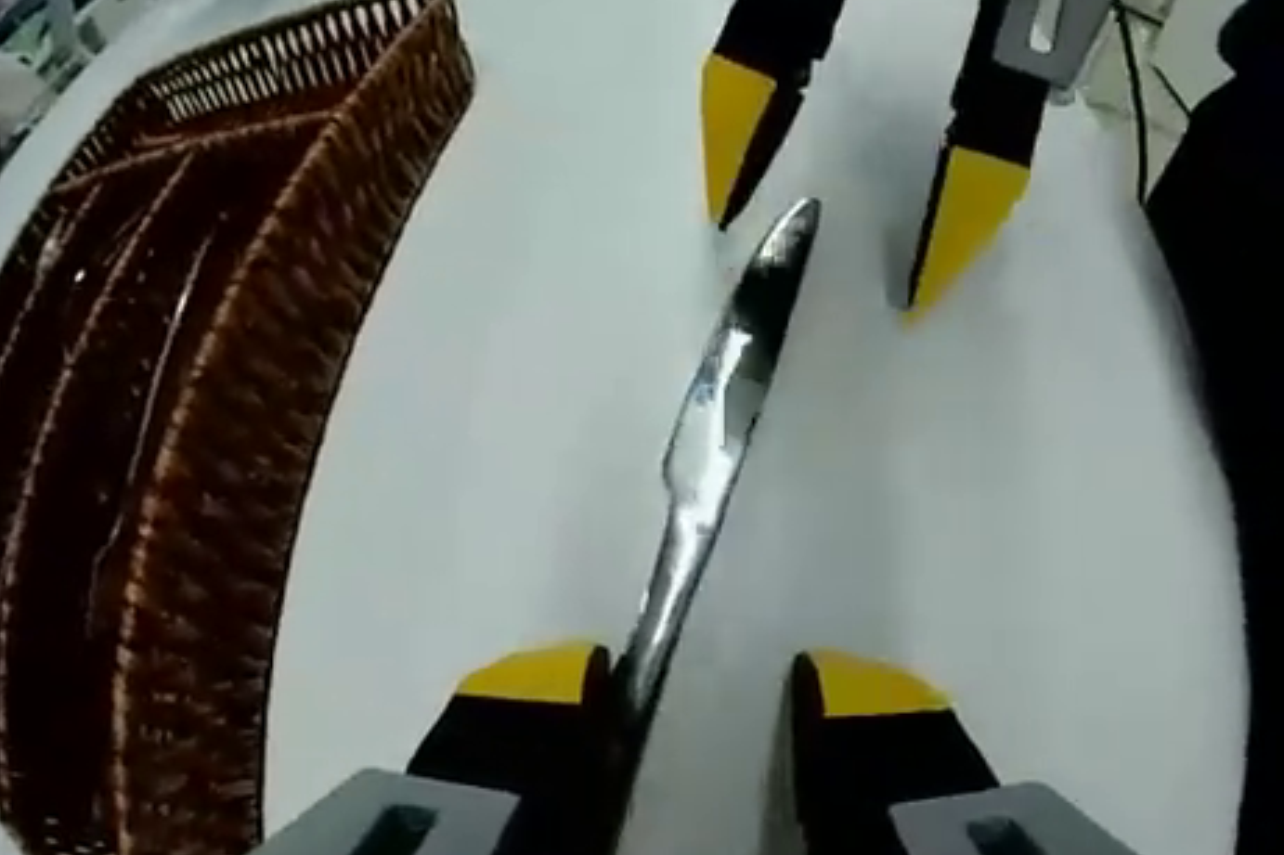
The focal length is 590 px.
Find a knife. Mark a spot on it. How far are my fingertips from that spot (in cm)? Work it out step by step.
Where the fingertips would meet: pixel (695, 589), depth ≈ 12.4 cm
Knife: pixel (725, 396), depth ≈ 14.5 cm
Forward = object depth - fingertip depth = 14.5 - 12.4 = 2.1 cm
Right of the fingertips ≈ 0.7 cm
Down from the fingertips ≈ -4.2 cm
Straight-line distance = √(forward² + right² + down²) = √(2.1² + 0.7² + (-4.2)²) = 4.7 cm
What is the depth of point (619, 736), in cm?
10.7
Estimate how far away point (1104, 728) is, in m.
0.104
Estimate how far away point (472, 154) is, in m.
0.202
